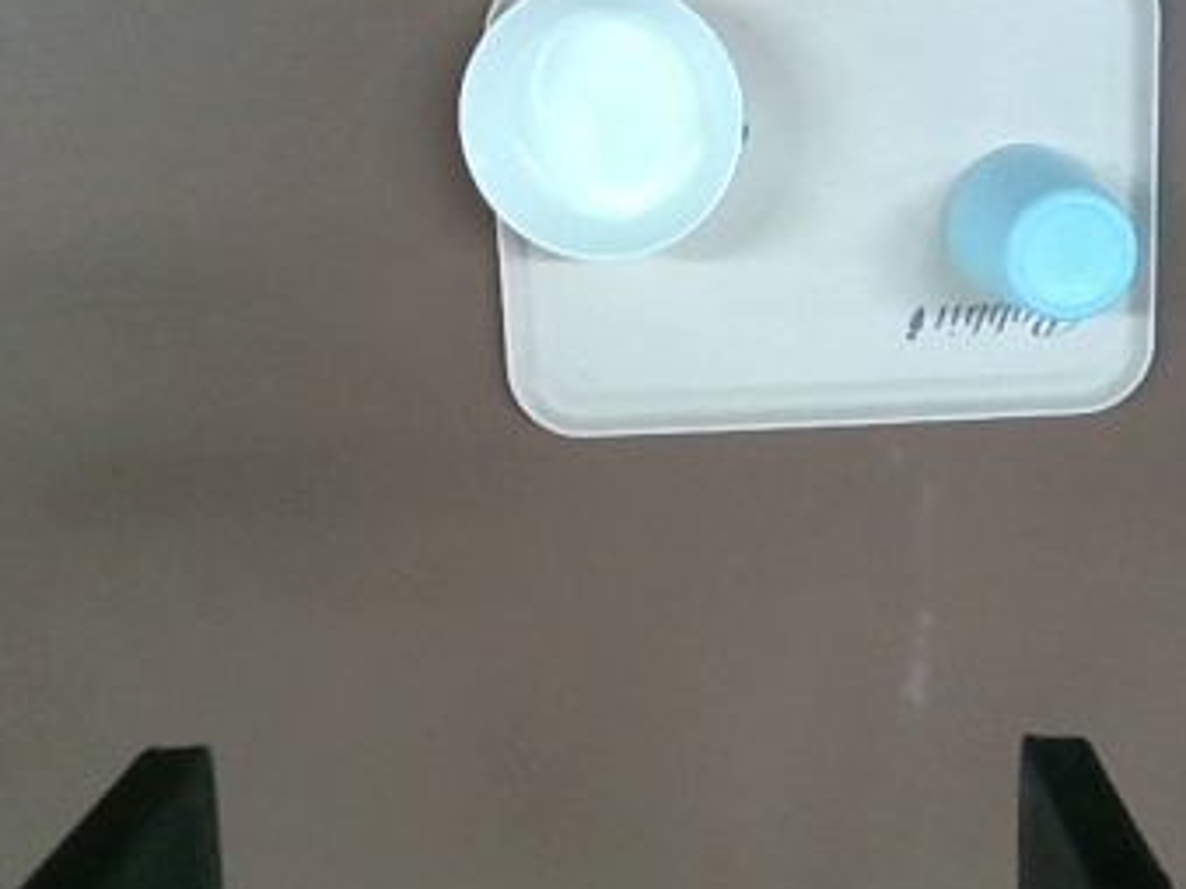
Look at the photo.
**hey, in this photo is the cup near (x=1037, y=236) on the left or right side of the tray near (x=813, y=306)?**
Right.

**The white bowl near (x=603, y=117) is the target. Which way does the tray near (x=813, y=306) have to move in the image to reach it, right or left?**
Left.

**vertically in the picture, does the white bowl near (x=603, y=117) go down or up to reach the tray near (x=813, y=306)?**
Down.

**Given a 1in finger opening, is the cup near (x=1037, y=236) too wide?**
Yes.

